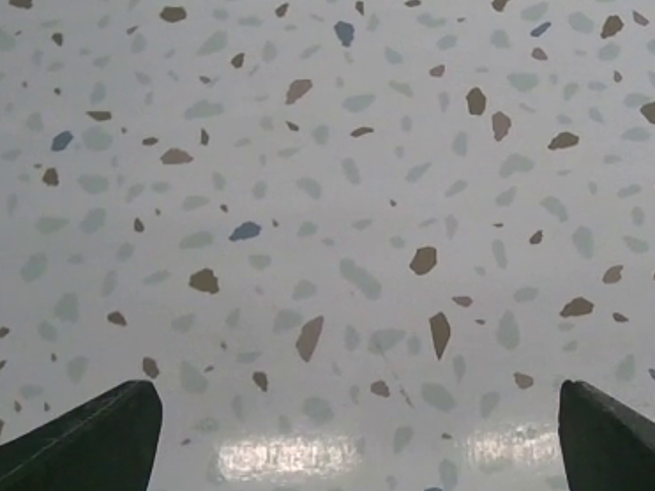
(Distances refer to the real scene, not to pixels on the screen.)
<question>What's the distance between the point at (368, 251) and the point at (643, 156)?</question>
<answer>About 17.7 centimeters.</answer>
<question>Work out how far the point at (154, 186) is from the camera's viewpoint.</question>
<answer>About 45.0 centimeters.</answer>
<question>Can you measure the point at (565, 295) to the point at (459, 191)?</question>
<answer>About 8.9 centimeters.</answer>
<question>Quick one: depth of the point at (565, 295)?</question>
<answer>About 38.0 centimeters.</answer>
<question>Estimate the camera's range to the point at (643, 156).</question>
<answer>About 40.5 centimeters.</answer>
